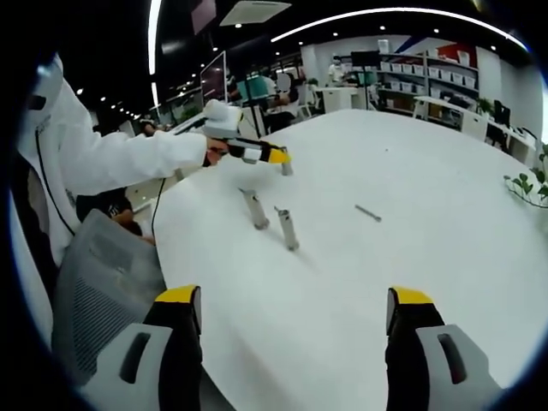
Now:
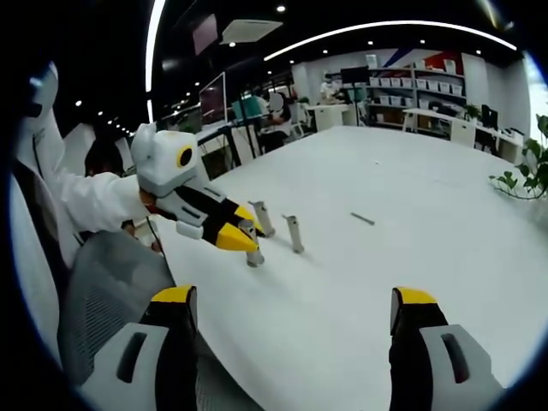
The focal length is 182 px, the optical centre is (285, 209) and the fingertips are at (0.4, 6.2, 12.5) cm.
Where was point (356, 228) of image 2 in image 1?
[359, 224]
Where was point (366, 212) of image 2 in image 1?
[370, 206]
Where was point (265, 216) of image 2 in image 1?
[257, 206]
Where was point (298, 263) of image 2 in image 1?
[292, 260]
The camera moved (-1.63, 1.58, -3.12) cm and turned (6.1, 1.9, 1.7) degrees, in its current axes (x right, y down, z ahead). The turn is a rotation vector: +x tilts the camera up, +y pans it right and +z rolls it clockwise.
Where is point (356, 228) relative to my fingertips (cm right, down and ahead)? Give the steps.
Same point in image 1: (359, 224)
Lens distortion: small
Without the rotation = (359, 224) rotated by (-6.1, -1.9, -1.7) degrees = (354, 241)
Parallax in y = 241 - 228 = 13 px
Pixels from centre = 241 - 209 = 32 px
Depth = (focal length × move down - pixels from centre × move ahead) / parallax = (182 × 1.58 - 32 × (-3.12)) / 13 = (287.56 - (-99.84)) / 13 = 387.4 / 13 = 29.8 cm
Right of the camera ≈ 12.4 cm
Down from the camera ≈ 3.3 cm
Offset = (right, down, depth) - fingertips = (12.4, 3.3, 29.8) - (0.4, 6.2, 12.5) = (12.0, -2.9, 17.3) cm
Would closing now pinch that exact spot? no
